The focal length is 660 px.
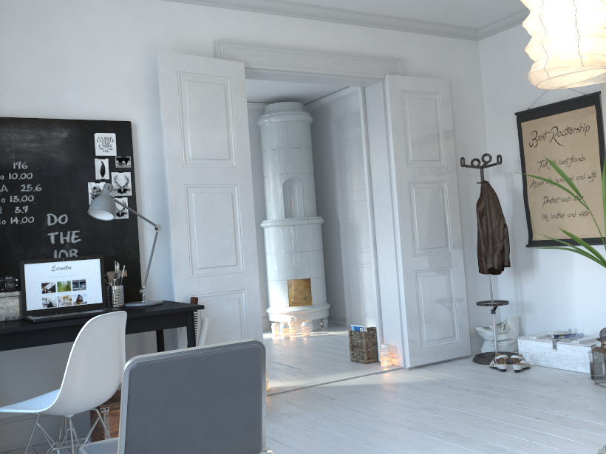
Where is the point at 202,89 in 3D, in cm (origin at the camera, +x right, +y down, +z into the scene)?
(-67, -91, 433)

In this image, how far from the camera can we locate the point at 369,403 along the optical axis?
13.9 ft

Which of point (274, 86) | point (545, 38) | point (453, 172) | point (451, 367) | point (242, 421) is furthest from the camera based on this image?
point (274, 86)

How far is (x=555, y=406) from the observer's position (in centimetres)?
388

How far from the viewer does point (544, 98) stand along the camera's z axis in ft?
17.5

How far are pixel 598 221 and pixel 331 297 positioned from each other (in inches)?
154

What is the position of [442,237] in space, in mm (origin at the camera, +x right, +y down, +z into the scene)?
(1146, 85, 5431)

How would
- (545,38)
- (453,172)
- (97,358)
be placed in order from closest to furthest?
(545,38) → (97,358) → (453,172)

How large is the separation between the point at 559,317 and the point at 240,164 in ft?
9.42

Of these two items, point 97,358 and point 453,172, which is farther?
point 453,172

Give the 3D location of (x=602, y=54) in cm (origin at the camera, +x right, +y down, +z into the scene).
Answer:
(105, -61, 232)

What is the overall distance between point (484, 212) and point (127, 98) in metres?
2.88

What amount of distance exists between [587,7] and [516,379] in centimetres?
302

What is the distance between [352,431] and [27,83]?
2780 millimetres

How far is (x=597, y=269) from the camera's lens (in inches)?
198

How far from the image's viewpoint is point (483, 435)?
11.2 feet

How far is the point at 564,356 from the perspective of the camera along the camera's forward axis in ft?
15.8

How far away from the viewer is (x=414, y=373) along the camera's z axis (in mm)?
5031

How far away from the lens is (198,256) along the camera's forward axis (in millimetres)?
4231

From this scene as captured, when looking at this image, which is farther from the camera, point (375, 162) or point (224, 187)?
point (375, 162)

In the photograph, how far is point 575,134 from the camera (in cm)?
509

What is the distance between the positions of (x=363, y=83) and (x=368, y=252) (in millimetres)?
2637

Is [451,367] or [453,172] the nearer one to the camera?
[451,367]
